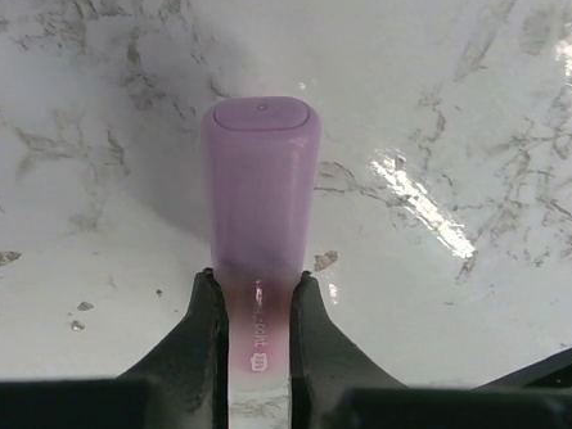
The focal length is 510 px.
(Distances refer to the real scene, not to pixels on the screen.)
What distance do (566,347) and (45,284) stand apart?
0.23m

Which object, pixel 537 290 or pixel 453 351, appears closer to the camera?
pixel 537 290

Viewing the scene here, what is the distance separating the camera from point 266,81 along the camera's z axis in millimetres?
124

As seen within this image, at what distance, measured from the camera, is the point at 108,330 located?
187mm

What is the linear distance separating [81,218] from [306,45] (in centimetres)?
8.2

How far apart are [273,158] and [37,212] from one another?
84mm

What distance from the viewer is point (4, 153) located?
0.422ft

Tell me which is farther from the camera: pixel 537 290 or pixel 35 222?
pixel 537 290

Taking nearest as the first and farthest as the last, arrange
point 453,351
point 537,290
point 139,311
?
point 139,311
point 537,290
point 453,351

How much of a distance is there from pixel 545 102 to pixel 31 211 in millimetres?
147

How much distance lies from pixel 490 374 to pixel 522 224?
0.354 feet

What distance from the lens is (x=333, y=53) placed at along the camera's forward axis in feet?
0.40

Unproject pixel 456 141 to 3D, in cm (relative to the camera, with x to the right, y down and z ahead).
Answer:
(4.8, -2.1, 14.5)

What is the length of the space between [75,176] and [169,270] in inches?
1.84

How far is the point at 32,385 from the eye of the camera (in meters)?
0.03

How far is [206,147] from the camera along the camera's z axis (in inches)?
3.94

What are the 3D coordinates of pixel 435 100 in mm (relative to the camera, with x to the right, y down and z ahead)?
(39, -30, 134)

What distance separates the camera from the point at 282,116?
9.9 centimetres

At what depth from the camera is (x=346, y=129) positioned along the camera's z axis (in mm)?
137

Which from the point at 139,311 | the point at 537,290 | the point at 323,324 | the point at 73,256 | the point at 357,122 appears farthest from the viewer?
the point at 537,290

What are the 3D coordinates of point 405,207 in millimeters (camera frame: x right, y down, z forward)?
(38, -2, 161)

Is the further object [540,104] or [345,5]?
[540,104]

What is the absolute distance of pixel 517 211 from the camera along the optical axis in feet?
0.55
